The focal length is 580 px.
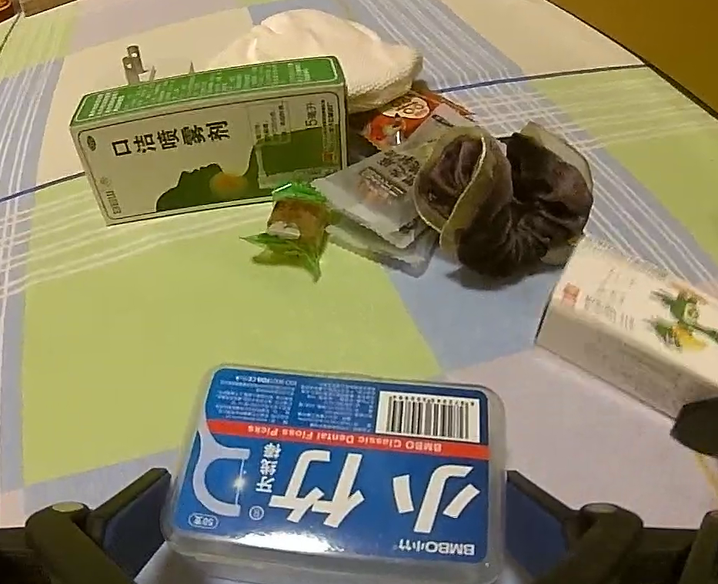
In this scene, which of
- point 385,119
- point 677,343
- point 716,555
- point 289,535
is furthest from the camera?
point 385,119

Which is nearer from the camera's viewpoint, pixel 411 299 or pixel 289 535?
pixel 289 535

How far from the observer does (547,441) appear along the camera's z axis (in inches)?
6.78

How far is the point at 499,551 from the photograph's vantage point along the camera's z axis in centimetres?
11.8

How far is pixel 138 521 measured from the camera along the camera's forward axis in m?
0.11

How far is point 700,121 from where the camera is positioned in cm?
30.6

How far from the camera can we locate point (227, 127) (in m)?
0.22

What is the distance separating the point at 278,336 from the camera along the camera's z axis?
20.1cm

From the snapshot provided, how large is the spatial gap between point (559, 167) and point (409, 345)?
0.268ft

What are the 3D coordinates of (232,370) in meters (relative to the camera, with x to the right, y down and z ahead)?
(-0.033, 0.020, 0.149)

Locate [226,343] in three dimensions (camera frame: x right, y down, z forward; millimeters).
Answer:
(-47, 18, 200)

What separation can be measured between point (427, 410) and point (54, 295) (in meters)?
0.17

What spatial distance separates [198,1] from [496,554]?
452 millimetres

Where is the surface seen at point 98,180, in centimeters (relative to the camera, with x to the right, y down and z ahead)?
(-11.1, -4.9, 22.7)

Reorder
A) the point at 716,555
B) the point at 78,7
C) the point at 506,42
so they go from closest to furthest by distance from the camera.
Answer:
1. the point at 716,555
2. the point at 506,42
3. the point at 78,7

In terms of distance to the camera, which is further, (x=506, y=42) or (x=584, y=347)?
(x=506, y=42)

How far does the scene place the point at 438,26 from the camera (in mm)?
372

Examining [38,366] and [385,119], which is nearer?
[38,366]

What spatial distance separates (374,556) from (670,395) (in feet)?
0.38

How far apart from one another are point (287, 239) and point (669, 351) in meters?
0.14

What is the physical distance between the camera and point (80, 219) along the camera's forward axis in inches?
9.74

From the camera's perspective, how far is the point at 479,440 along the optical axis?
5.30 inches

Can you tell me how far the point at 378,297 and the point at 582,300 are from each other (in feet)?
0.24
